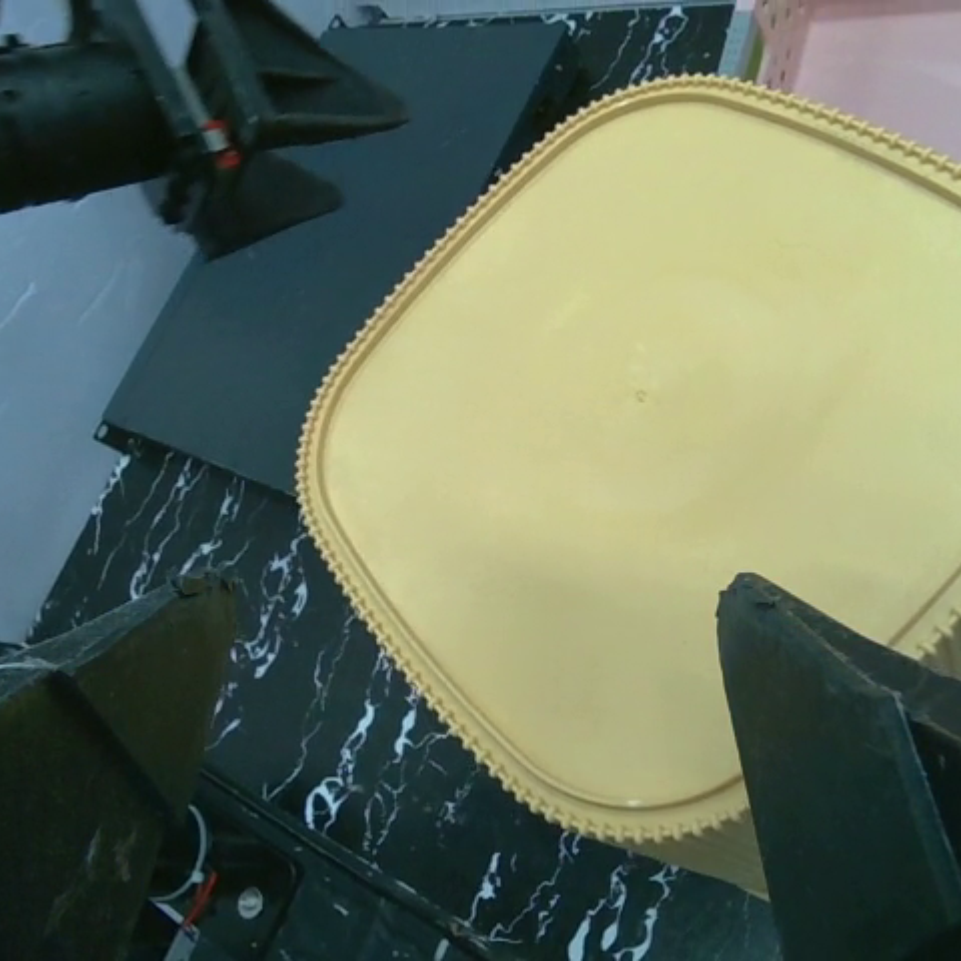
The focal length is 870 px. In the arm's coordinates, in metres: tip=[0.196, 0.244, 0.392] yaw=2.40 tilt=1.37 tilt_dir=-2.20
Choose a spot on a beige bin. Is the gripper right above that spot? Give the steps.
Beige bin: at (745, 351)
Where the gripper would land: (628, 691)
Gap right in the picture ≈ 0.040 m
Gap up in the picture ≈ 0.088 m
Picture right, in the arm's axes = (cos(yaw), sin(yaw)) = (cos(2.40), sin(2.40)) = (-0.737, 0.675)
Picture up, in the arm's axes = (-sin(yaw), cos(yaw)) = (-0.675, -0.737)
Move = gap right × picture right + gap up × picture up = 0.040 × (-0.737, 0.675) + 0.088 × (-0.675, -0.737) = (-0.089, -0.038) m
Target = tip + move = (0.196, 0.244) + (-0.089, -0.038) = (0.107, 0.206) m
Length of the move = √((-0.089)² + (-0.038)²) = 0.097 m
Lined up (within 0.02 m)? 0.097 ≥ 0.02, so no
